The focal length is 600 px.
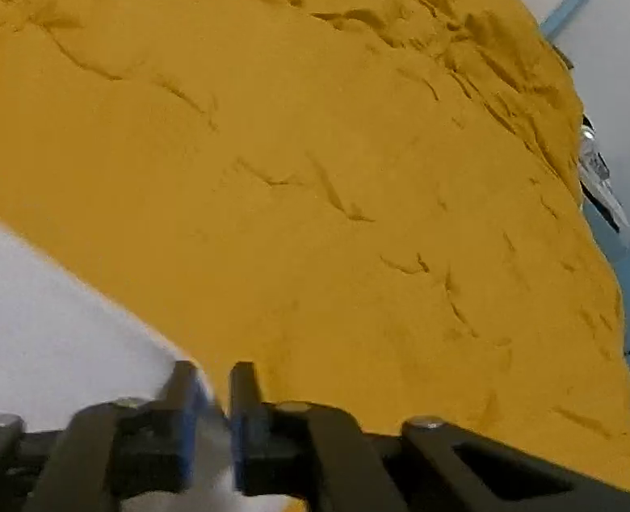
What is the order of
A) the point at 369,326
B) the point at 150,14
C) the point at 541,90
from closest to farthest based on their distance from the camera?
the point at 369,326 → the point at 150,14 → the point at 541,90

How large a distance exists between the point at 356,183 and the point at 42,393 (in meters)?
0.302

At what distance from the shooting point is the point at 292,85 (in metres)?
0.448

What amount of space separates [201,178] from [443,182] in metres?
0.290

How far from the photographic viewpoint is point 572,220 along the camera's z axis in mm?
843

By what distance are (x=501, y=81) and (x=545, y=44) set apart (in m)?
0.285

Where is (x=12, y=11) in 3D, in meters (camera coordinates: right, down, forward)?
(-0.166, -0.138, 0.288)

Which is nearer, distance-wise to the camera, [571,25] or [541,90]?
[541,90]

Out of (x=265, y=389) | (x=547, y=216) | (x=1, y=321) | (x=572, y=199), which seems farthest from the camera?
(x=572, y=199)

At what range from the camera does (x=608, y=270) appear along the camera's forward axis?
823mm

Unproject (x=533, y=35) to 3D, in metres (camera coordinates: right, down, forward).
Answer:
(0.468, -0.448, 1.142)

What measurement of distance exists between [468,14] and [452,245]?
26.45 inches

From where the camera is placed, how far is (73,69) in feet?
0.947

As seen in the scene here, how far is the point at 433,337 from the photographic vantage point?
0.362m

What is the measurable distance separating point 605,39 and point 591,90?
0.157m

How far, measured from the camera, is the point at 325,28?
592 mm

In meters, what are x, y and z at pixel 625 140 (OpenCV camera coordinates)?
(0.969, -0.341, 1.665)

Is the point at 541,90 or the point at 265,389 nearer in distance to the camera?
the point at 265,389

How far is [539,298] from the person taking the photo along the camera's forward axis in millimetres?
538

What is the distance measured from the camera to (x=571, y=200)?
92.9 cm

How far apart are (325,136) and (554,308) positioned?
29.1 centimetres

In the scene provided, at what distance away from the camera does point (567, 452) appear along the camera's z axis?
0.406 metres

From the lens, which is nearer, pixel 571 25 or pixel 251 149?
pixel 251 149
